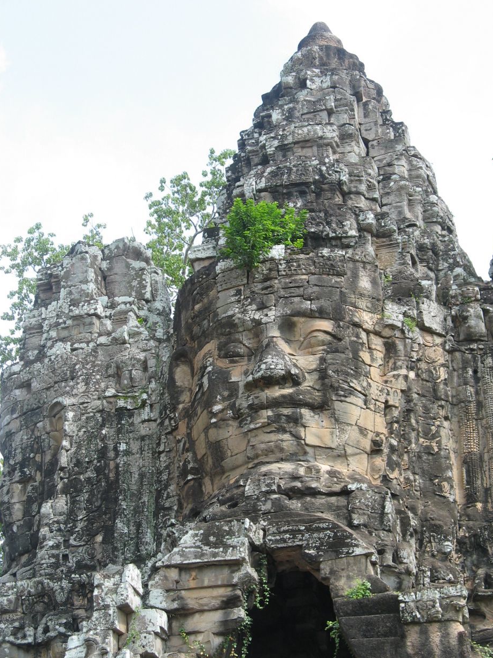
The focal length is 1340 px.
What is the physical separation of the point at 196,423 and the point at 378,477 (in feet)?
9.72

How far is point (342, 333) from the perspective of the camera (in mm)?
20190

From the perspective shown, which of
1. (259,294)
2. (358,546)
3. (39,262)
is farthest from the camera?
(39,262)

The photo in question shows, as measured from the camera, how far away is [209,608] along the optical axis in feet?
56.6

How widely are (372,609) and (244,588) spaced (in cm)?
175

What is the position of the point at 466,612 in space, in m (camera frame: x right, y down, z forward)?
(2.66, 3.43, 16.22)

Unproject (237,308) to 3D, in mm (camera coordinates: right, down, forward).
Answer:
(-131, -320, 20594)

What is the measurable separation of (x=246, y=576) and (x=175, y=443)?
4664 millimetres

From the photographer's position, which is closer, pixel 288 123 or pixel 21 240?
pixel 288 123

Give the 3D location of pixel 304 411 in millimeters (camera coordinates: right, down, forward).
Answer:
(841, 1188, 19361)

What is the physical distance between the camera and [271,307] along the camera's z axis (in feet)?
66.8

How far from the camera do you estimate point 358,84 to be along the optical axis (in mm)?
24689

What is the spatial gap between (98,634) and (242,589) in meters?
1.93

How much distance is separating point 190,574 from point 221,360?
157 inches

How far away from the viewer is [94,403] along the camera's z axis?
22.8m

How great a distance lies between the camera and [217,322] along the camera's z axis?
2072 centimetres

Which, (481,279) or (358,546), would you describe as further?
(481,279)

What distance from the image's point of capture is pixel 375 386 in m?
20.2

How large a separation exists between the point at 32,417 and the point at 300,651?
6.50m

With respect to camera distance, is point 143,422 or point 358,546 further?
point 143,422

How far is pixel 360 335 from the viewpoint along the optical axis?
66.9ft

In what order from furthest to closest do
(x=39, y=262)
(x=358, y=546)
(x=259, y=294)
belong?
(x=39, y=262) > (x=259, y=294) > (x=358, y=546)

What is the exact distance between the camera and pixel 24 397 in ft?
77.7
